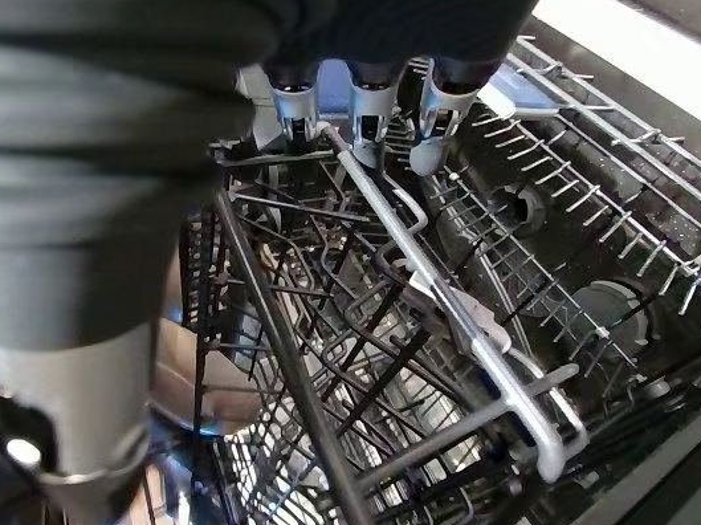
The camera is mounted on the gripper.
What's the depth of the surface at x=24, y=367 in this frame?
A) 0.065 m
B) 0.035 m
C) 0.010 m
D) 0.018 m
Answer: A
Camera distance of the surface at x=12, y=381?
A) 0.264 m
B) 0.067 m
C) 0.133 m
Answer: B
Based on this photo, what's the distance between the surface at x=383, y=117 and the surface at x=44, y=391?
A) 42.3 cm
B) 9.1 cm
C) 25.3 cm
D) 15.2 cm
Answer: D
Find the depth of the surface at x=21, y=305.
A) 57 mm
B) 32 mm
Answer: A
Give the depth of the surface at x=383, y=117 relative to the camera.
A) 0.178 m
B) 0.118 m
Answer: A
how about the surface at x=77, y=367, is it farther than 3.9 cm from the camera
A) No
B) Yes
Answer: B
